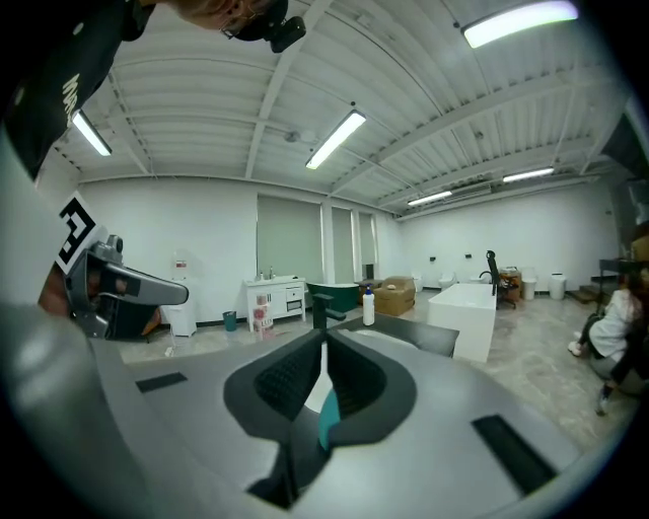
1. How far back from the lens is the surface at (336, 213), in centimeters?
I'd say 392.2 centimeters.
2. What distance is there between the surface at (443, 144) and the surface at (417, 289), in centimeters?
About 372.6 centimeters.
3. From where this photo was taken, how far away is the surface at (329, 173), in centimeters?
It's 293.2 centimeters away.
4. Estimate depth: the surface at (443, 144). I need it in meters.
It's about 1.770 meters away.
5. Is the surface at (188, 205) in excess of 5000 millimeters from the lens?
No
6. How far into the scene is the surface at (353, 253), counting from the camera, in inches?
I'd say 162.1 inches.
